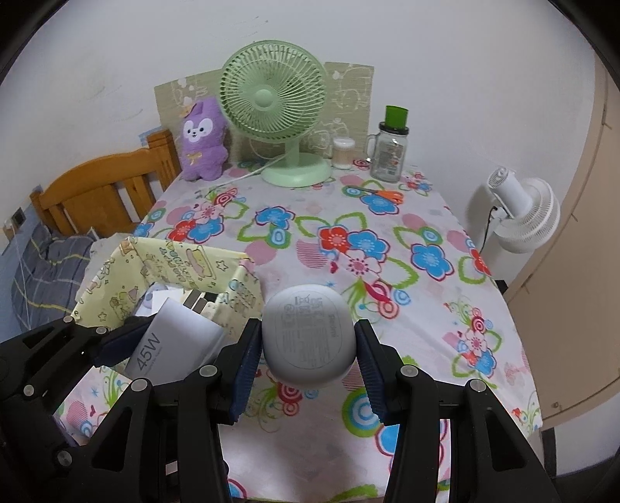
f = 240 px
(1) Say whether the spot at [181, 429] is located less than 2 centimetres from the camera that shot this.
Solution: no
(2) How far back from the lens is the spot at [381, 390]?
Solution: Looks like 7 centimetres.
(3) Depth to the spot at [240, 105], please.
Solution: That's 36 centimetres.
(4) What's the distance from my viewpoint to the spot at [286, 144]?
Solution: 50 centimetres.
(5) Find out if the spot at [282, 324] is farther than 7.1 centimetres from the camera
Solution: yes
